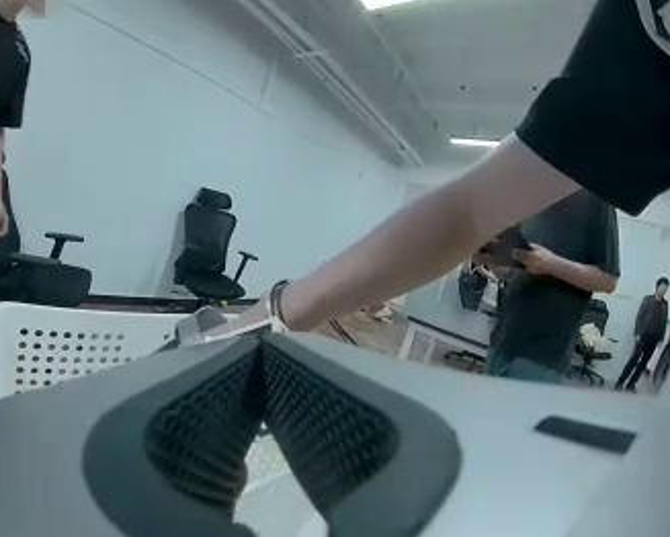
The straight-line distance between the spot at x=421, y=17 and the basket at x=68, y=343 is 4.08 meters.
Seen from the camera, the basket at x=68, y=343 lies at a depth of 0.28 meters.
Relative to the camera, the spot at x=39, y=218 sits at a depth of 1.53 meters.
